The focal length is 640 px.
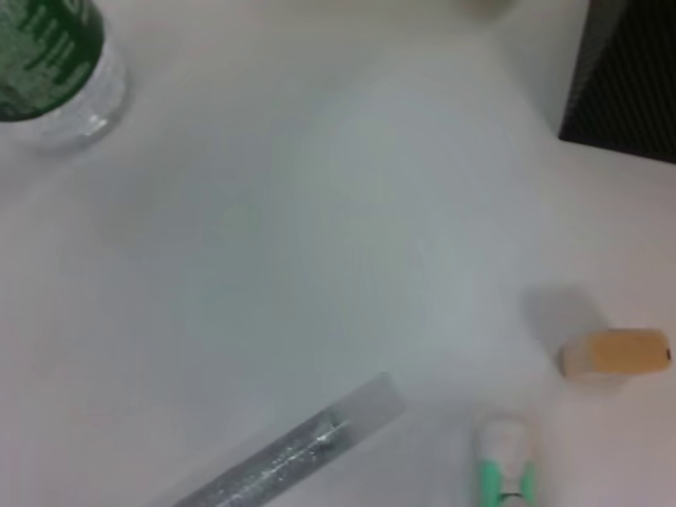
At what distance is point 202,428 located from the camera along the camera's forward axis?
216 millimetres

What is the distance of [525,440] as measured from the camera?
207 mm

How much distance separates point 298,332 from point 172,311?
46 millimetres

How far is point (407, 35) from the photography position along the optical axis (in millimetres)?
251

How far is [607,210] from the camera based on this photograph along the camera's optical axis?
0.226 m

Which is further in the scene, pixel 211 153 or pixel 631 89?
pixel 211 153

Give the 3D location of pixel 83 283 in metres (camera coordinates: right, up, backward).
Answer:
(-0.095, -0.010, -0.234)

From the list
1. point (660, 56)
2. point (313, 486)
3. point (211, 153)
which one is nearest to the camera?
point (660, 56)

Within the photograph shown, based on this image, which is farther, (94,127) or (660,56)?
(94,127)

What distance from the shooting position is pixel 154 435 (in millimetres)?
217

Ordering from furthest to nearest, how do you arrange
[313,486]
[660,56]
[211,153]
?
[211,153]
[313,486]
[660,56]

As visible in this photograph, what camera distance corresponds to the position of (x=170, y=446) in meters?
0.216

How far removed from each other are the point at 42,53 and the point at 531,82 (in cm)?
16.9

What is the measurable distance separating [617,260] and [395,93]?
0.100m

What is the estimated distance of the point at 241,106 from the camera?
0.249 m

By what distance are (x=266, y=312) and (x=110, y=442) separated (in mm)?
67

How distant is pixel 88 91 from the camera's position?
0.745 ft

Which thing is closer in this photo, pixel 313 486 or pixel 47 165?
pixel 313 486

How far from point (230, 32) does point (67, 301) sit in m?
0.122

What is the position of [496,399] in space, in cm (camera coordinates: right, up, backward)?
(5.0, -4.8, -21.1)

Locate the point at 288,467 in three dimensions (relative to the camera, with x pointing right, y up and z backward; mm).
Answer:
(-18, -69, -208)

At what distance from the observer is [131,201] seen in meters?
0.241

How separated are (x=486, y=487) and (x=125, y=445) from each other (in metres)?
0.119
